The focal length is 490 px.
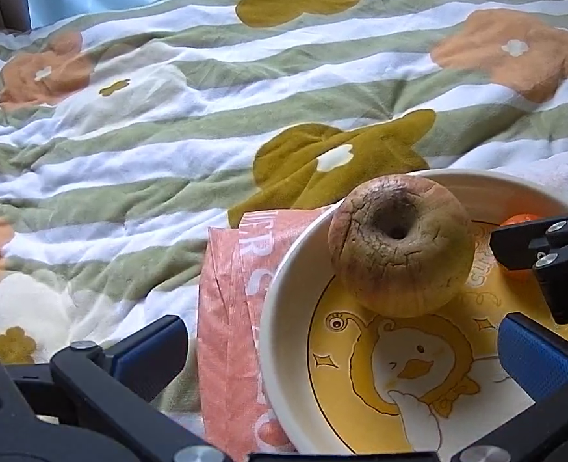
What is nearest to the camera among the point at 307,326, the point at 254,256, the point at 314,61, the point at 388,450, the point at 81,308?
the point at 388,450

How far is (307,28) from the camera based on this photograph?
855 mm

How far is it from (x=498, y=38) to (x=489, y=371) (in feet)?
2.360

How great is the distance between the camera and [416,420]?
217 mm

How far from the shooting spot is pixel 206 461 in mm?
64

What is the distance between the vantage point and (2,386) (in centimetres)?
8.0

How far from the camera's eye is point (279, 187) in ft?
2.016

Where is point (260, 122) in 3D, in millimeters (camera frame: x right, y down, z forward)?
(-37, -161, 716)

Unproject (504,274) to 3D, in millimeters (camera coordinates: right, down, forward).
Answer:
(125, 26, 256)

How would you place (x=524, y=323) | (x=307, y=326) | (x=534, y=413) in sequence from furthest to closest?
(x=307, y=326) → (x=524, y=323) → (x=534, y=413)

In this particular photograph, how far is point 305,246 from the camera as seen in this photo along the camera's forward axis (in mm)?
263

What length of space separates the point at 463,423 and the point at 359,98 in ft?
1.902

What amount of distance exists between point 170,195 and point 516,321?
22.86 inches

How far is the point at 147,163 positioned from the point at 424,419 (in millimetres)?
587

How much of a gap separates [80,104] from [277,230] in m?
0.692

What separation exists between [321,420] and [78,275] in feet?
1.562

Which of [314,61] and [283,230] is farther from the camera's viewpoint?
[314,61]

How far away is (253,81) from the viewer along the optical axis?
0.786m

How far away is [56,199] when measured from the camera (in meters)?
0.702

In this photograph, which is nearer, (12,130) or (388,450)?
(388,450)

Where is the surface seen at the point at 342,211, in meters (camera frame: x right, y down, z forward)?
(0.028, -0.010, 0.237)

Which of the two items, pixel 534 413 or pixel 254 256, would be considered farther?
pixel 254 256

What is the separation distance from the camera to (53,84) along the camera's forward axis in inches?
36.00
